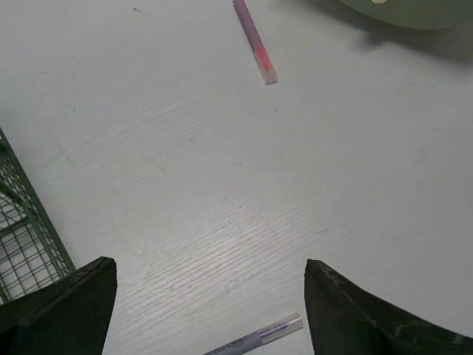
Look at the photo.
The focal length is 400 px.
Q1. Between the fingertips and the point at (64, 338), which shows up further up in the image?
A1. the fingertips

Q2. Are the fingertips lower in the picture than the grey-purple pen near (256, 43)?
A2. yes

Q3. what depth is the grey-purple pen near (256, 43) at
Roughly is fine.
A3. about 42 cm

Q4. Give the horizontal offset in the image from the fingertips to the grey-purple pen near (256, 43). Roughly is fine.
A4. right 4 cm

